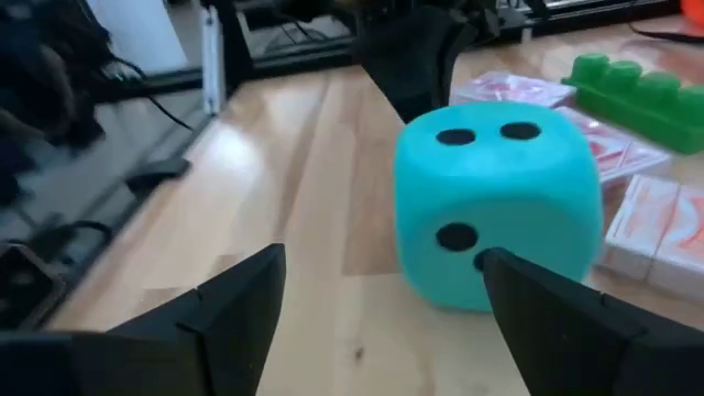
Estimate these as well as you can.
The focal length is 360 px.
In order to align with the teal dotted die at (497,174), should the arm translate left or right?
right
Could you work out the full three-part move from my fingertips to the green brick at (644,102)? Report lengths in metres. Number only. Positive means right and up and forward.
0.205, 0.031, 0.176
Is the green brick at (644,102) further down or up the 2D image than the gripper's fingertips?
up
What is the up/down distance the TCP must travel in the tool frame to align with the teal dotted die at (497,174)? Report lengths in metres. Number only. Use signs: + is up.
0.018
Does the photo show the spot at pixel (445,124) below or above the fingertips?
above
